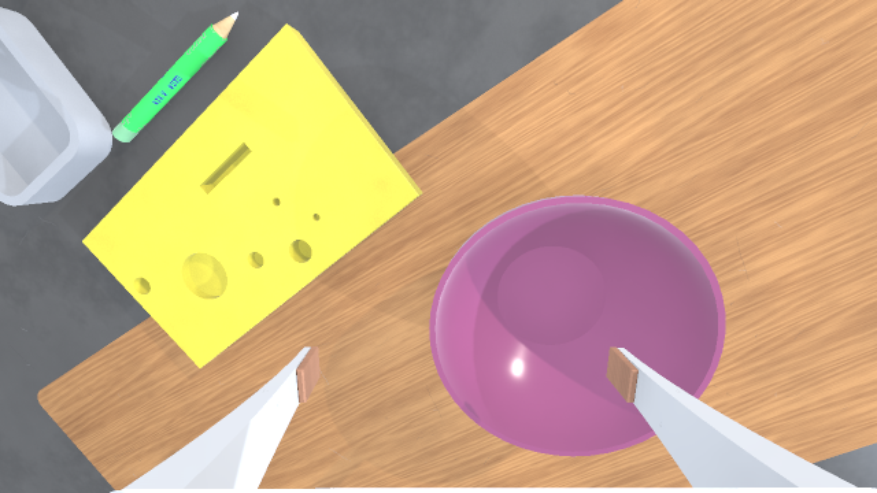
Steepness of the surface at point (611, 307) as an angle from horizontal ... 37°
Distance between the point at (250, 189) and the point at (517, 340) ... 175 mm
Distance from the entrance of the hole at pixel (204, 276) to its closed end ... 6 mm
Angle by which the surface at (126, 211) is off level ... 0°
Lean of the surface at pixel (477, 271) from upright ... 43°
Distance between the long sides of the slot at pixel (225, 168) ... 7 mm
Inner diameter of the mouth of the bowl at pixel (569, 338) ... 119 mm
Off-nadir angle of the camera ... 16°
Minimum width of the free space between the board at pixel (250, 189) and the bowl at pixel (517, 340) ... 40 mm
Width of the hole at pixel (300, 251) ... 14 mm
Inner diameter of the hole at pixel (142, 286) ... 12 mm
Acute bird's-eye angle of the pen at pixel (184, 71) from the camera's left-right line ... 36°
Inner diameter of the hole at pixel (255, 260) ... 10 mm
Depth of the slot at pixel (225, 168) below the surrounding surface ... 10 mm
